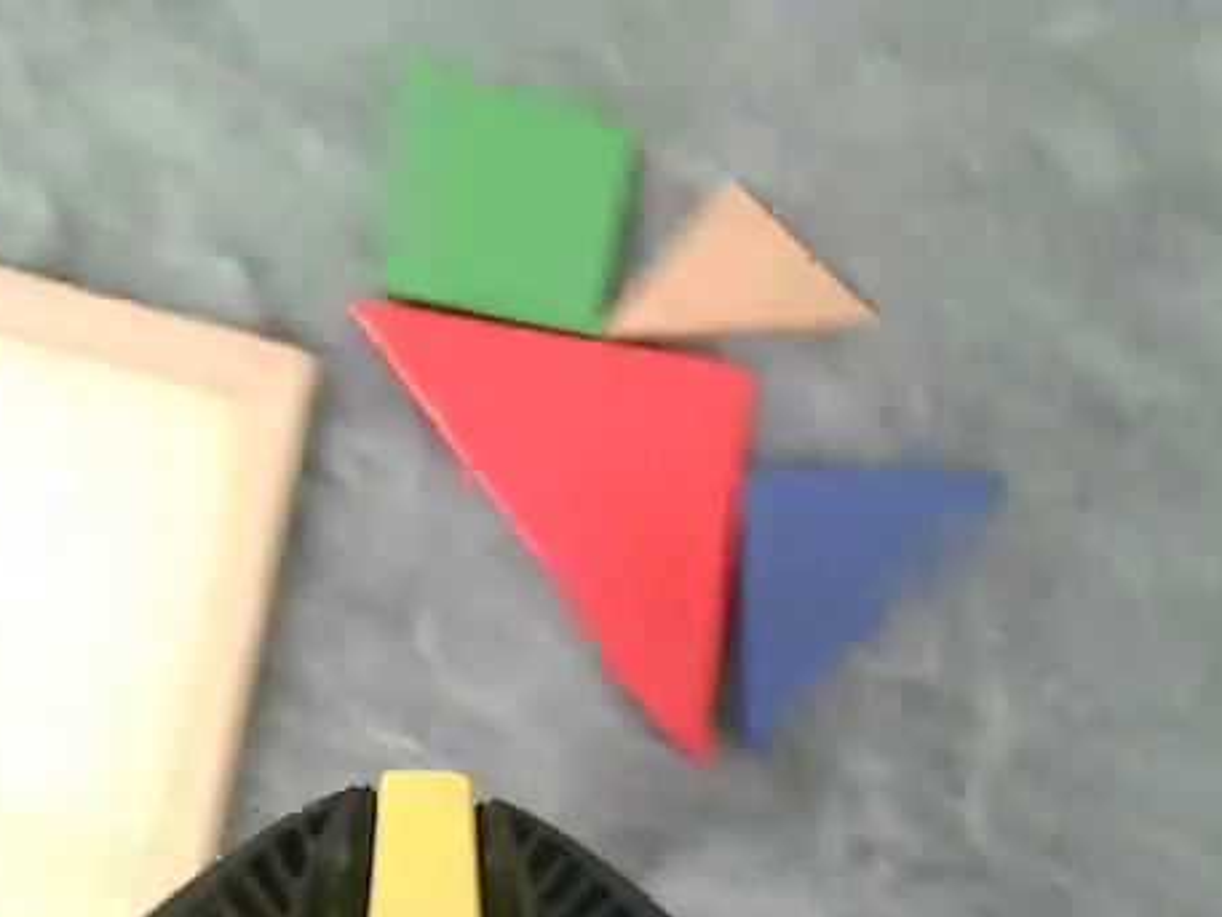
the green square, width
1.6 inches
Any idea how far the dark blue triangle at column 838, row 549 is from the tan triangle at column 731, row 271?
2.0 inches
